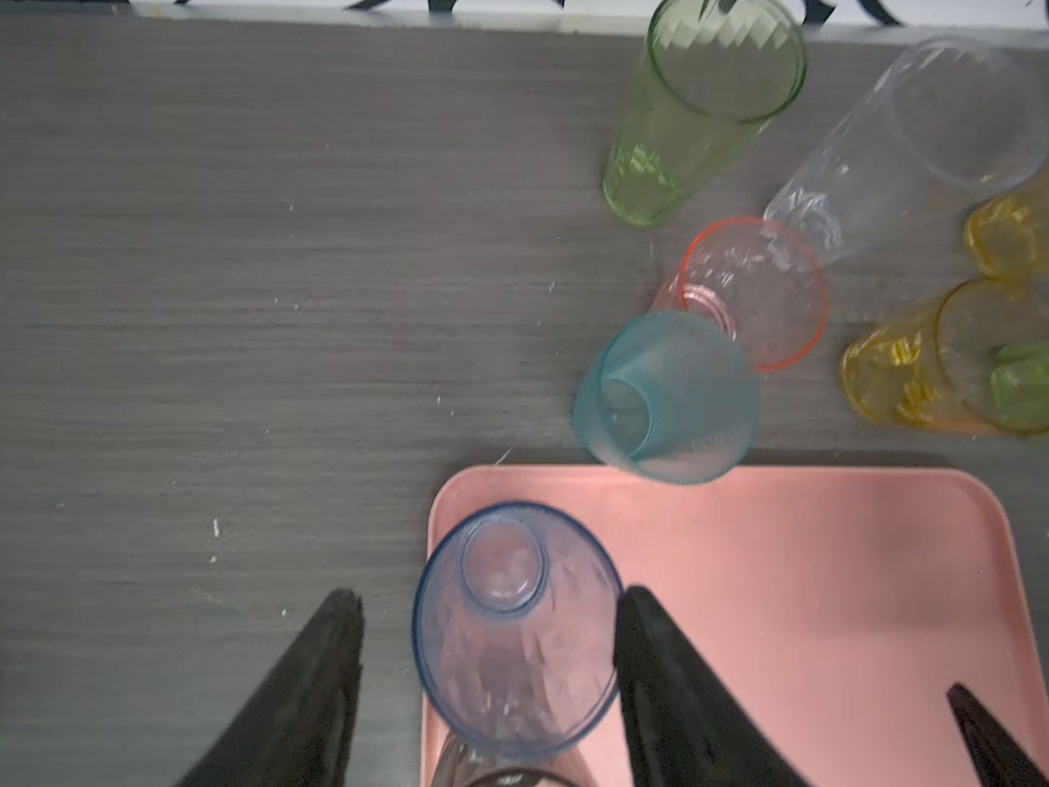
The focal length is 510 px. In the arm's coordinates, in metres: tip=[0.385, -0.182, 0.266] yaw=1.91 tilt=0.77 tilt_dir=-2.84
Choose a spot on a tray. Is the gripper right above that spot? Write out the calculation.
Tray: at (839, 584)
Spot straight below the gripper: (469, 556)
Offset right in the picture ~ 0.244 m
Offset up in the picture ~ -0.031 m
Picture right, in the arm's axes = (cos(yaw), sin(yaw)) = (cos(1.91), sin(1.91)) = (-0.333, 0.943)
Picture up, in the arm's axes = (-sin(yaw), cos(yaw)) = (-0.943, -0.333)
Move = offset right * picture right + offset up * picture up = 0.244 * (-0.333, 0.943) + (-0.031) * (-0.943, -0.333) = (-0.052, 0.240) m
Target = tip + move = (0.385, -0.182) + (-0.052, 0.240) = (0.333, 0.058) m
Length of the move = sqrt((-0.052)**2 + 0.240**2) = 0.246 m
Lined up (within 0.02 m)? 0.246 >= 0.02, so no
